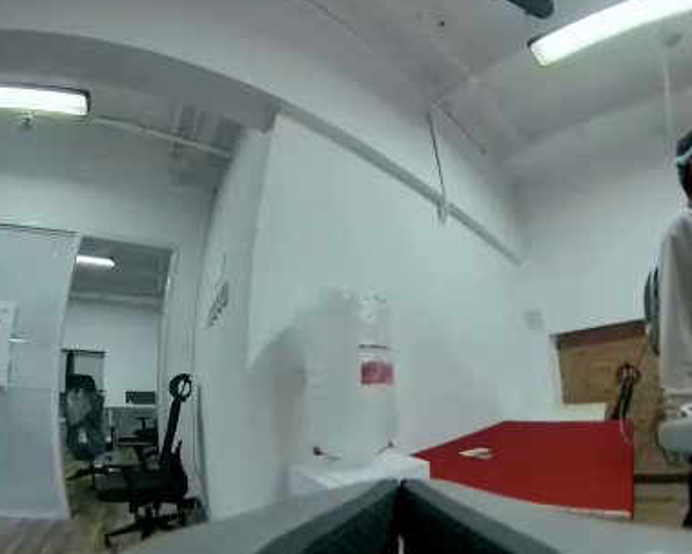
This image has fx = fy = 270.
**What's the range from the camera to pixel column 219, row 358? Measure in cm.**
110.3 centimetres

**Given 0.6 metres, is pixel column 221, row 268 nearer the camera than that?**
nope

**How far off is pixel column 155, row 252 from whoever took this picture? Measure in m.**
2.349 metres

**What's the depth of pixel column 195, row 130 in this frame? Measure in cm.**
226.4 centimetres

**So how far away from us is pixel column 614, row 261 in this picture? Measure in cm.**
168.5 centimetres

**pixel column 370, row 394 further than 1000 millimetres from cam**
nope

